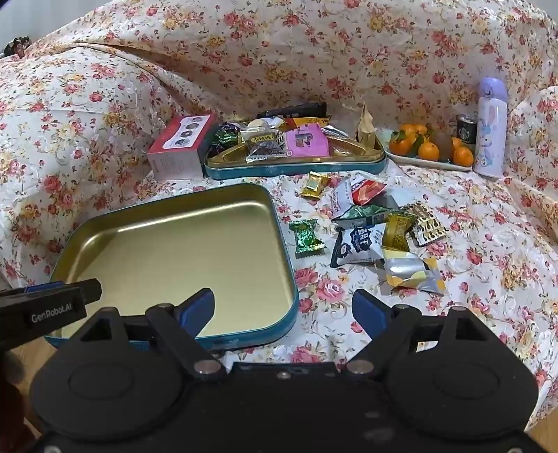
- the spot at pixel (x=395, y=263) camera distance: 24 centimetres
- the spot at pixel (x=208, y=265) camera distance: 29 centimetres
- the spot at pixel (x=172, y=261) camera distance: 29 centimetres
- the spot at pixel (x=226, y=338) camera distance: 19 centimetres
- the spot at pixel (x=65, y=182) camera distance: 27 centimetres
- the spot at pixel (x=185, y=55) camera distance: 40 centimetres
